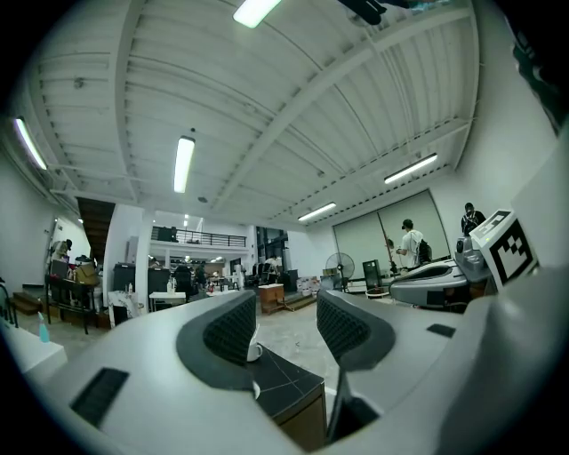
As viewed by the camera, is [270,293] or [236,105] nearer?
[236,105]

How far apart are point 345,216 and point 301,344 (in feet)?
13.39

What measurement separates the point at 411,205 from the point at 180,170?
18.140 feet

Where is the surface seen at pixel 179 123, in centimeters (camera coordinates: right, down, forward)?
(-131.3, -126.0, 113.1)

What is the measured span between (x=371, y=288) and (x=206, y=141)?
4.77m

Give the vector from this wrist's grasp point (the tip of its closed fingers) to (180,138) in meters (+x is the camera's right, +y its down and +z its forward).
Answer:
(-1.175, -1.016, 0.973)

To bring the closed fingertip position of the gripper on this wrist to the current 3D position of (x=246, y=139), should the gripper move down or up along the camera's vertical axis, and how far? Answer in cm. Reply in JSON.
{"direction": "up", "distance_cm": 124.0}

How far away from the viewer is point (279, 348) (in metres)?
1.56

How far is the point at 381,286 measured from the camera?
9.859 ft

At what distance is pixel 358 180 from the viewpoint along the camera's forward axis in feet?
8.58

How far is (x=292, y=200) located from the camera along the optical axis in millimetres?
3436

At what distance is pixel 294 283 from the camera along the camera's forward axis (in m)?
5.04

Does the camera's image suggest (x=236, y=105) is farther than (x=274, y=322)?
No

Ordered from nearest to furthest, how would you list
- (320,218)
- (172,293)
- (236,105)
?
(236,105) → (172,293) → (320,218)

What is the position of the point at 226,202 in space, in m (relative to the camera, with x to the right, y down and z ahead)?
(-1.504, -0.590, 3.157)

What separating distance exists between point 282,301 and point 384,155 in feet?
14.36

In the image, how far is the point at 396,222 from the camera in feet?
11.46

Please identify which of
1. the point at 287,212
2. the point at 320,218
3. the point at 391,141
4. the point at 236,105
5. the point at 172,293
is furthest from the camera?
the point at 320,218

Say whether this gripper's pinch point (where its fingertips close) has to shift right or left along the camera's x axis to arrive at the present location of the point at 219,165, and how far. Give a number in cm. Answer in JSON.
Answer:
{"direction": "left", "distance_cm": 112.7}

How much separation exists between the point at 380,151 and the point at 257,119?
6.938 feet

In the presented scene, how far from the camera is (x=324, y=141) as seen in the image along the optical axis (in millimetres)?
1772

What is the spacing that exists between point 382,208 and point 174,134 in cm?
532.6

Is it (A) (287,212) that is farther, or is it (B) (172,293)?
(A) (287,212)

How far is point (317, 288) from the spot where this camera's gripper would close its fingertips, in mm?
4903

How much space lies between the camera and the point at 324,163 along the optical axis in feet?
7.34

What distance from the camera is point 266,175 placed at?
7.894 feet

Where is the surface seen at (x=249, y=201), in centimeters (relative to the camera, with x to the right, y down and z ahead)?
(-92.8, -61.3, 325.5)
